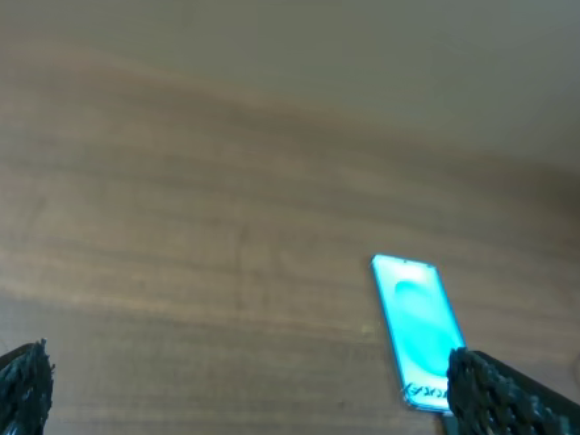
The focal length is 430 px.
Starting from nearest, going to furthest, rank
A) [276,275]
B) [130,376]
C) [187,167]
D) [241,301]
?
1. [130,376]
2. [241,301]
3. [276,275]
4. [187,167]

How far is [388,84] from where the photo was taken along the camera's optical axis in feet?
2.050

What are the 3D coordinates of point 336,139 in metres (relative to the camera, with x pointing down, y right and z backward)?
(-0.104, 0.061, -0.577)

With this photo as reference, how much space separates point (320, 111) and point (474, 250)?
0.931ft

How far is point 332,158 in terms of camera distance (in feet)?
1.769

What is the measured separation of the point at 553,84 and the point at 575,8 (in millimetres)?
110

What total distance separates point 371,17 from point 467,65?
0.537 ft

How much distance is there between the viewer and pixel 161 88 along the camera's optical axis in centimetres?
52.4

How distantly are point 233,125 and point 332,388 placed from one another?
33.3 centimetres

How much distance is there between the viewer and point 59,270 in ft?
0.964

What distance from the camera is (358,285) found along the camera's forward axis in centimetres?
38.9

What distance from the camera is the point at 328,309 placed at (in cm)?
35.6

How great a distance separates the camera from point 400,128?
67.5cm

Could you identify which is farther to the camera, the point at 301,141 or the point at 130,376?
the point at 301,141

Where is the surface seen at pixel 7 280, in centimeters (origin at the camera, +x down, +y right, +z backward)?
(4.3, -19.2, -27.4)

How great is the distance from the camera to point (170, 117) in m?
0.485

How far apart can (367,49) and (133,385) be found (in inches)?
20.03

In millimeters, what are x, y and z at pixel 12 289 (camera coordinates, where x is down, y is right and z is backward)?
(48, -186, -271)

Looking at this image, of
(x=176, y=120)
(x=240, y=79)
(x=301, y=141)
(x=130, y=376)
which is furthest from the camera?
(x=240, y=79)

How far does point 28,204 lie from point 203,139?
7.90 inches

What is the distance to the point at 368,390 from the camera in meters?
0.313

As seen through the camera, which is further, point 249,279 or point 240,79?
point 240,79
